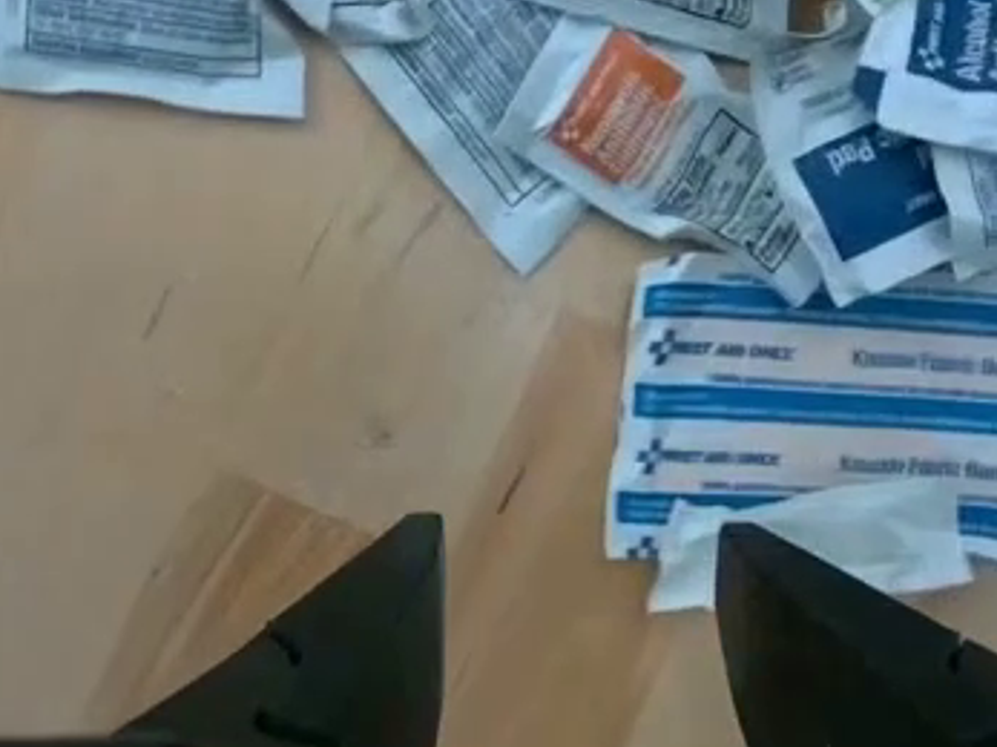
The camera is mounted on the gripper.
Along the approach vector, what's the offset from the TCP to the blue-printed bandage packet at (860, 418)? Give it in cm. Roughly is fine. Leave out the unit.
5
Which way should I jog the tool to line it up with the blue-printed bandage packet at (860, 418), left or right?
right
